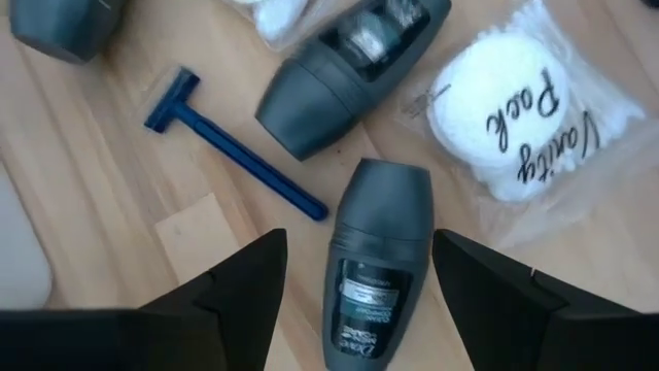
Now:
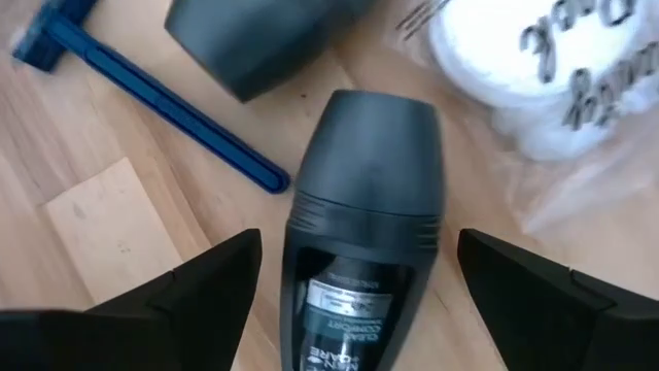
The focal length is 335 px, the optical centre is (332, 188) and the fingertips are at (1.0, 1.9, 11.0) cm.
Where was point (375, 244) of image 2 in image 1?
[388, 257]
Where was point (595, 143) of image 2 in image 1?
[541, 191]
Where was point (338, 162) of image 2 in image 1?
[364, 205]
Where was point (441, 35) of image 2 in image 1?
[433, 118]
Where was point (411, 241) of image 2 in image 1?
[411, 256]
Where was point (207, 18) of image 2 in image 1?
[282, 111]
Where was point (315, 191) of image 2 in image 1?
[349, 222]
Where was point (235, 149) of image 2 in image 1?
[290, 190]
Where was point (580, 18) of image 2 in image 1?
[523, 111]
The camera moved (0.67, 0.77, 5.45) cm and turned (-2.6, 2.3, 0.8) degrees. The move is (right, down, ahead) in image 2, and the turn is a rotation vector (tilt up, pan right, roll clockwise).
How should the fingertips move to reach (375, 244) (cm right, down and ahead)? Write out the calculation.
Match in image 1: (388, 257)
Lens distortion: small
With the camera's turn undone = (388, 257) rotated by (2.6, -2.3, -0.8) degrees = (375, 240)
Shift in y = 240 - 244 = -4 px, too small to triangulate
Depth ~ 8.9 cm
Right of the camera = (x - centre x) * depth / focal length = (375 - 332) * 8.9 / 335 = 1.1 cm
Down from the camera = (y - centre y) * depth / focal length = (244 - 188) * 8.9 / 335 = 1.5 cm
Offset = (right, down, depth) - fingertips = (1.1, 1.5, 8.9) - (1.0, 1.9, 11.0) = (0.1, -0.4, -2.1) cm
Is that point where the fingertips would close? maybe
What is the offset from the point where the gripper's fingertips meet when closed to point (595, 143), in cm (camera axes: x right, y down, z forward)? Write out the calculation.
Match in image 1: (541, 191)
Lens distortion: small
With the camera's turn undone = (541, 191) rotated by (2.6, -2.3, -0.8) degrees = (523, 173)
Shift in x = 523 - 595 = -72 px
Pixels from centre = 523 - 332 = 191 px
Depth = (focal length * move right - pixels from centre * move ahead) / shift = (335 * 0.67 - 191 * 5.45) / (-72) = (224.45 - 1040.95) / (-72) = -816.5 / (-72) = 11.3 cm
Right of the camera = (x - centre x) * depth / focal length = (595 - 332) * 11.3 / 335 = 8.9 cm
Down from the camera = (y - centre y) * depth / focal length = (143 - 188) * 11.3 / 335 = -1.5 cm
Offset = (right, down, depth) - fingertips = (8.9, -1.5, 11.3) - (1.0, 1.9, 11.0) = (7.9, -3.4, 0.3) cm
Is that point where the fingertips would close? no
